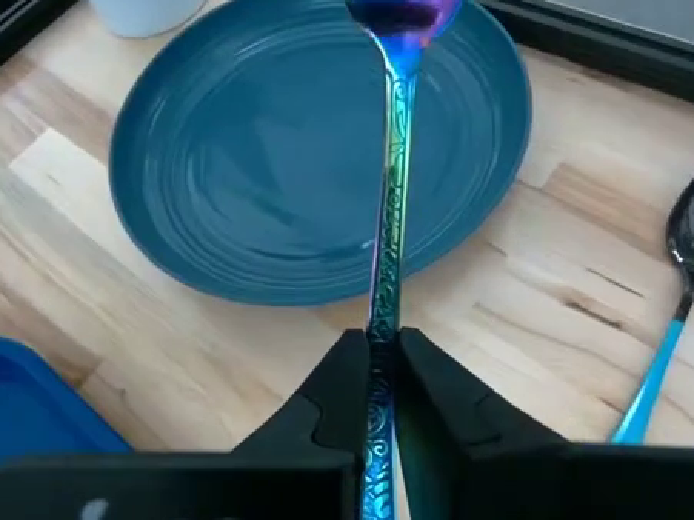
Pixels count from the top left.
### How far away from the viewer does the fork at <391, 171> sit, in centimeters?
10.6 centimetres

### How far is pixel <396, 362> from where the picture was taken, in centimeters?
9.6 centimetres

### For pixel <693, 279> and pixel <134, 193>, whose distance to the camera is larger?
pixel <134, 193>

### Which one is closer up, pixel <319, 76> or pixel <360, 226>?
pixel <360, 226>

### Is pixel <228, 440> at a shallower depth than pixel <543, 119>?
yes

### distance the fork at <391, 171> and pixel <360, 226>
I need it in centimeters.
18.1 centimetres

